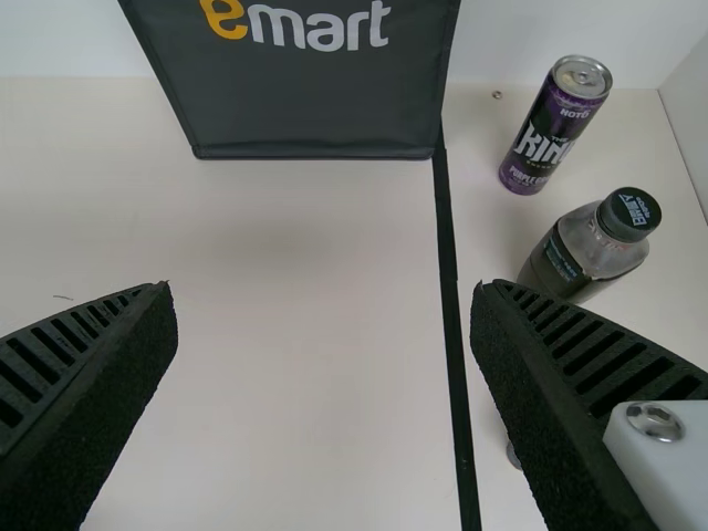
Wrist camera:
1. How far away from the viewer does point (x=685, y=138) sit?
Point (x=685, y=138) is at a depth of 54.5 centimeters.
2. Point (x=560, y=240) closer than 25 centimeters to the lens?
No.
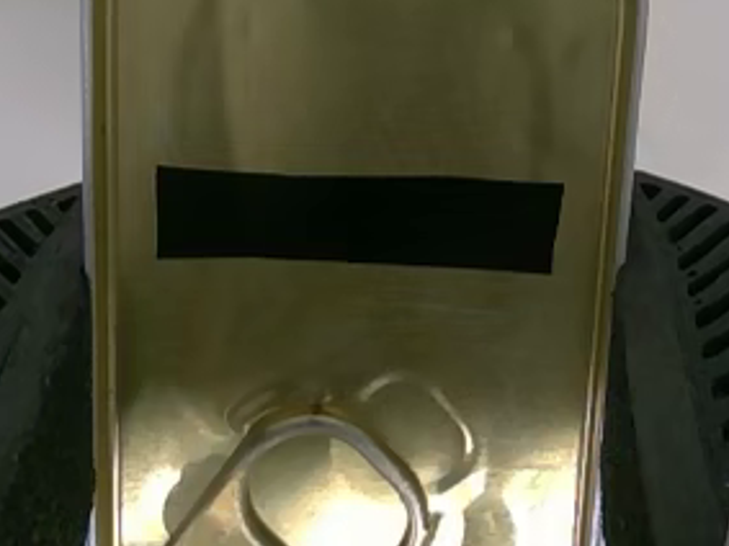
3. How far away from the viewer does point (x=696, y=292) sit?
Point (x=696, y=292) is at a depth of 9.5 centimeters.
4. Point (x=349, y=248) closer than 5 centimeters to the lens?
No.
